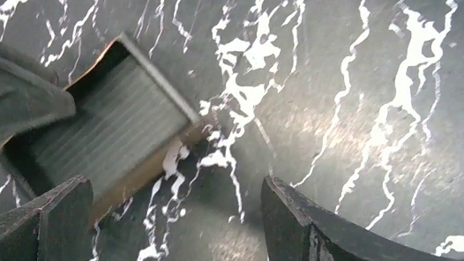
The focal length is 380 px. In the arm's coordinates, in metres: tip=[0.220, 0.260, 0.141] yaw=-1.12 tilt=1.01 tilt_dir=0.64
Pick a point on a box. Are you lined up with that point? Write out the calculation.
Box: at (101, 123)
Where the gripper would land if lowered straight down: (230, 182)
Gap right in the picture ≈ -0.098 m
Gap up in the picture ≈ 0.046 m
Picture right, in the arm's axes = (cos(yaw), sin(yaw)) = (cos(-1.12), sin(-1.12)) = (0.436, -0.900)
Picture up, in the arm's axes = (-sin(yaw), cos(yaw)) = (0.900, 0.436)
Move = gap right * picture right + gap up * picture up = -0.098 * (0.436, -0.900) + 0.046 * (0.900, 0.436) = (-0.001, 0.108) m
Target = tip + move = (0.220, 0.260) + (-0.001, 0.108) = (0.219, 0.368) m
Distance to move = sqrt((-0.001)^2 + 0.108^2) = 0.108 m
Lined up (within 0.02 m)? 0.108 >= 0.02, so no
